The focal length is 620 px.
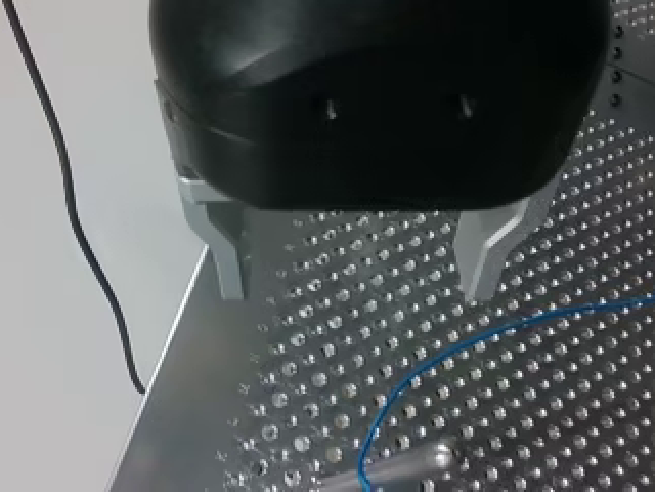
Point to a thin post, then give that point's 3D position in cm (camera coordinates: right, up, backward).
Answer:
(400, 466), at (2.8, -8.6, -24.3)

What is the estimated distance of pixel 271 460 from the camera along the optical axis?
35.1 cm

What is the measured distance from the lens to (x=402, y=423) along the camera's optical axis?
0.38m

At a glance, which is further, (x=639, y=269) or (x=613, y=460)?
(x=639, y=269)

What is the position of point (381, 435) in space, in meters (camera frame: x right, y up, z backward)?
(0.033, -0.115, -0.376)

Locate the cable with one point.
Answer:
(498,333)

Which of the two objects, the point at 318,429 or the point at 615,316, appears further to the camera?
the point at 615,316

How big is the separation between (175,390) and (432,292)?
18.5 cm

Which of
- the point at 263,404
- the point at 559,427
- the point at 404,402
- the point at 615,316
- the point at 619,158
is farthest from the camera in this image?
the point at 619,158

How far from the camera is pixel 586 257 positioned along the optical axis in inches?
19.02

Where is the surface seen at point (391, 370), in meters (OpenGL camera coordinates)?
(0.041, -0.079, -0.397)

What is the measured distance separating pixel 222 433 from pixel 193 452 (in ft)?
0.06

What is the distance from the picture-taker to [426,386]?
398 mm

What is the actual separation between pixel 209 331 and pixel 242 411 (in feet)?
0.17

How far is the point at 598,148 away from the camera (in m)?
0.54

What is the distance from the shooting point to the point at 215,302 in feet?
1.24

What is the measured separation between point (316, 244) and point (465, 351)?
0.12 m

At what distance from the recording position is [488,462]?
389mm

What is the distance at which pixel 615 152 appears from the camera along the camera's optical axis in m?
0.54
